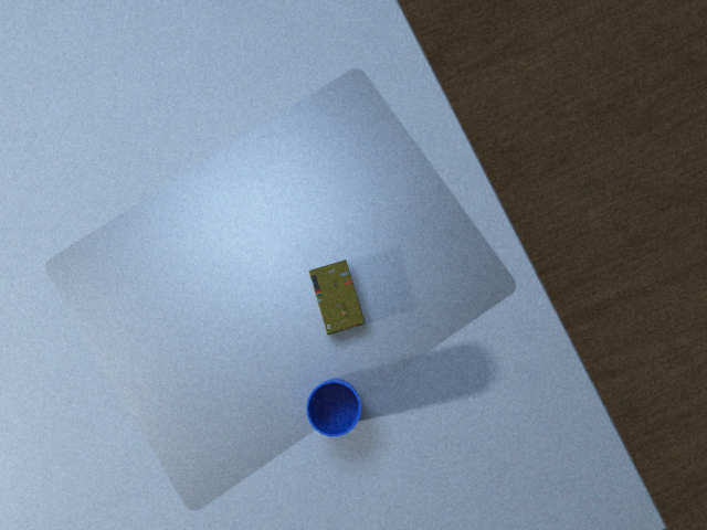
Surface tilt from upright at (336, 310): 90°
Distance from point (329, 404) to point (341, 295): 8.6 centimetres
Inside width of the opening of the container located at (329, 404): 3.5 centimetres
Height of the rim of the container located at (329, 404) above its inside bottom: 4.5 centimetres
